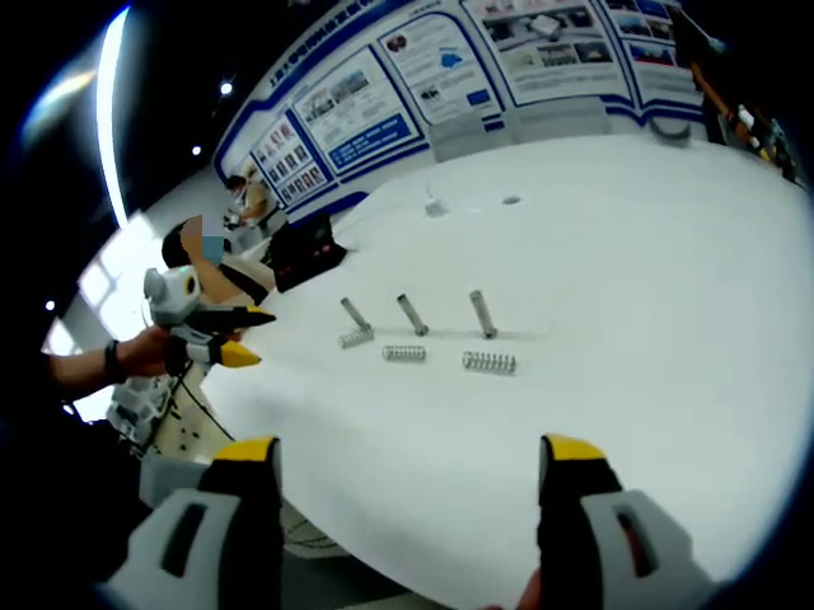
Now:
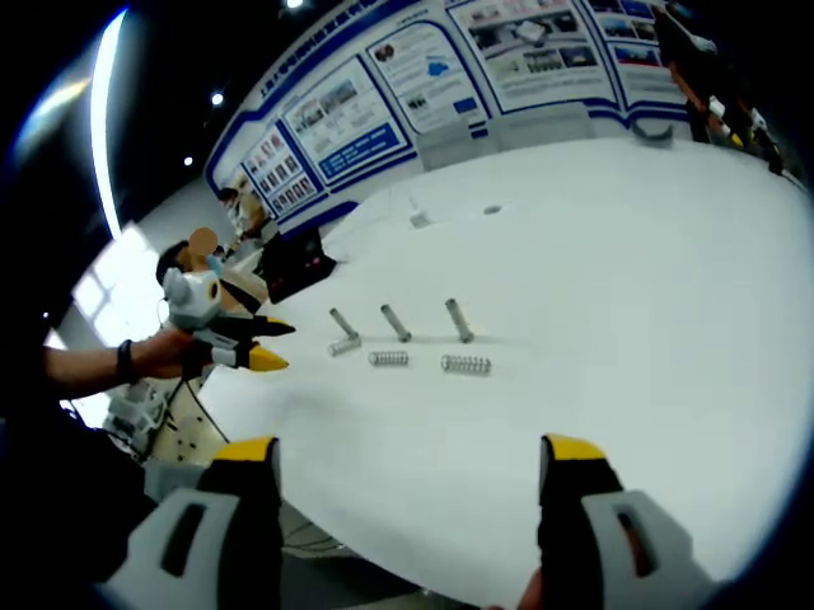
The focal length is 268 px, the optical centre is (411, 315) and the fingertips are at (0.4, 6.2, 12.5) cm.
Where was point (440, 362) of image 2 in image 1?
[461, 359]
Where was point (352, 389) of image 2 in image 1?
[363, 385]
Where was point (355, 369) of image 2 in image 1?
[367, 363]
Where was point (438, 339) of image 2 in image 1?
[458, 334]
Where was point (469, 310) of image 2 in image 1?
[491, 303]
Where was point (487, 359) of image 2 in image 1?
[513, 357]
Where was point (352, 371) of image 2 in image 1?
[364, 366]
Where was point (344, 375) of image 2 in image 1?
[354, 369]
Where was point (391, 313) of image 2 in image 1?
[407, 304]
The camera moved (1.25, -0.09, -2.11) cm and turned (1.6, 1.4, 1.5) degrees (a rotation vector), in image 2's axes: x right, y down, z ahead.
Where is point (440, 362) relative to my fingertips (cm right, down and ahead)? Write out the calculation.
Match in image 1: (461, 359)
Lens distortion: small
Corrected for the turn = (461, 359) rotated by (-1.6, -1.4, -1.5) degrees = (456, 365)
Parallax in x = 456 − 440 = 16 px
Pixels from centre = 456 − 411 = 45 px
Depth = (focal length × move right − pixels from centre × move ahead) ÷ parallax = (268 × 1.25 − 45 × (-2.11)) ÷ 16 = (335 − (-94.95)) ÷ 16 = 429.95 ÷ 16 = 26.9 cm
Right of the camera ≈ 3.0 cm
Down from the camera ≈ 4.9 cm
Offset = (right, down, depth) − fingertips = (3.0, 4.9, 26.9) − (0.4, 6.2, 12.5) = (2.6, -1.3, 14.4) cm
Between the fingers? no
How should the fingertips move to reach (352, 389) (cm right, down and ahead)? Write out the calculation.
Match in image 1: (363, 385)
Lens distortion: small
Corrected for the turn = (363, 385) rotated by (-1.6, -1.4, -1.5) degrees = (358, 395)
Parallax in x = 358 − 352 = 6 px, too small to triangulate
Estimated depth ≈ 32.2 cm
Right of the camera ≈ -7.3 cm
Down from the camera ≈ 9.4 cm
Offset = (right, down, depth) − fingertips = (-7.3, 9.4, 32.2) − (0.4, 6.2, 12.5) = (-7.7, 3.2, 19.7) cm
Between the fingers? no
